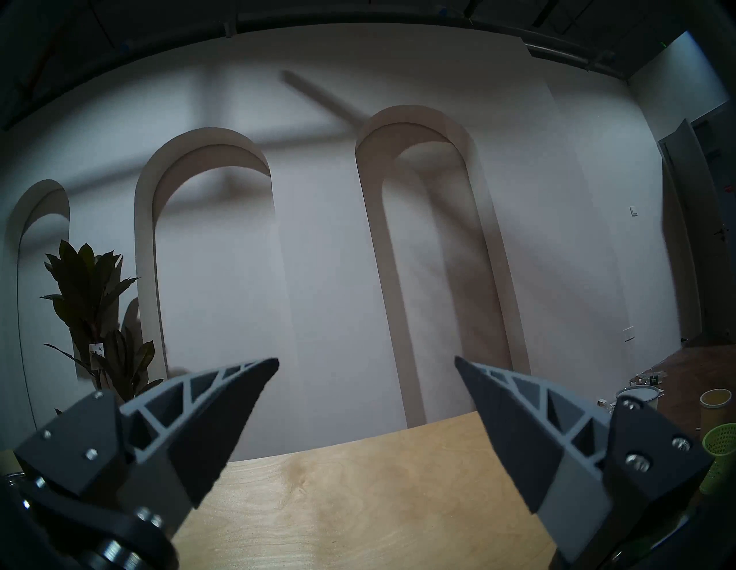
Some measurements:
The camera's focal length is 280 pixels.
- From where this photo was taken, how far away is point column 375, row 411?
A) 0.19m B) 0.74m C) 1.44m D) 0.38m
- C
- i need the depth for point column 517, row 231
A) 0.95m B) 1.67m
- B
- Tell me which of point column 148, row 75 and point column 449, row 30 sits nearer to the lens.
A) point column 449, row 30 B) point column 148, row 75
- B
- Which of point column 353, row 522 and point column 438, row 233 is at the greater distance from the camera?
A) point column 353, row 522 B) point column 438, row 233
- B
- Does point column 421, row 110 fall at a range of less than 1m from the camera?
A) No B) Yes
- A
